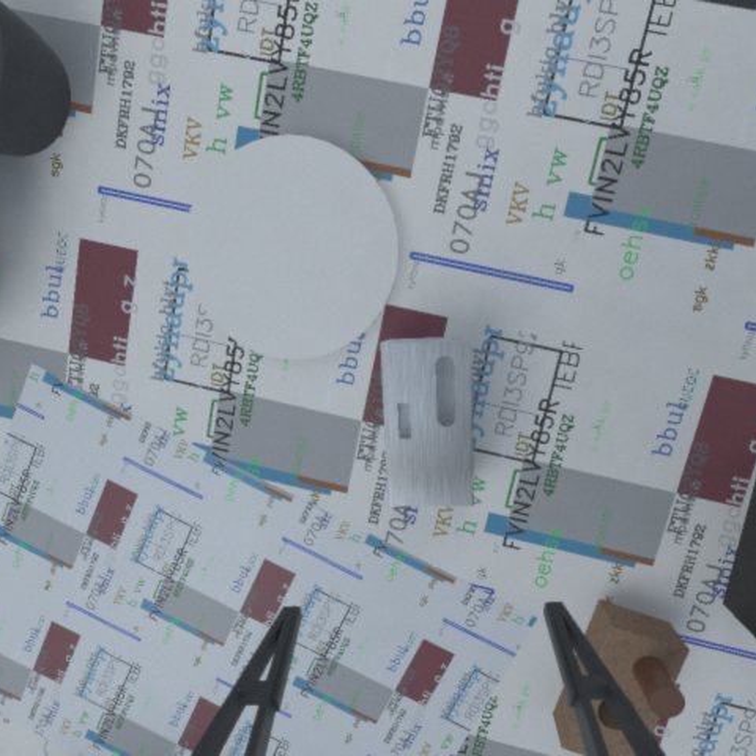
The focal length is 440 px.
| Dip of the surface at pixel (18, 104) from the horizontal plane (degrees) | 88 |
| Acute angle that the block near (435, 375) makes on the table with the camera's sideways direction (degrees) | 87 |
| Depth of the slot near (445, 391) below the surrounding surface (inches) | 0.3 |
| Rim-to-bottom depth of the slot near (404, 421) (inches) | 0.2 |
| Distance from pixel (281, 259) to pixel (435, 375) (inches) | 3.8 |
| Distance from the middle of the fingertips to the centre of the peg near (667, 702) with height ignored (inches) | 5.0 |
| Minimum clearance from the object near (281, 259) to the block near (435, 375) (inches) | 0.4 |
